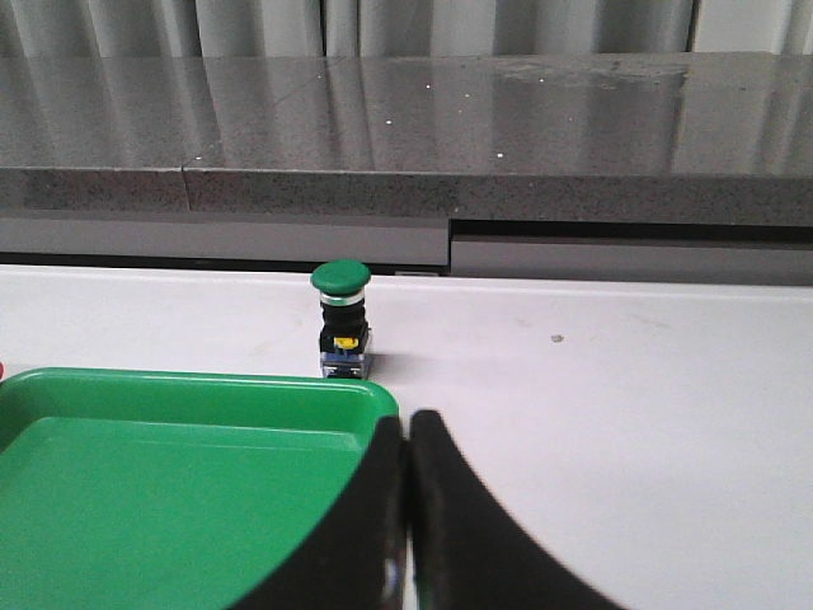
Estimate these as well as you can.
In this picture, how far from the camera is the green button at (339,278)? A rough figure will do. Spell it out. Three hundred ninety millimetres.
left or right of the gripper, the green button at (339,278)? Left.
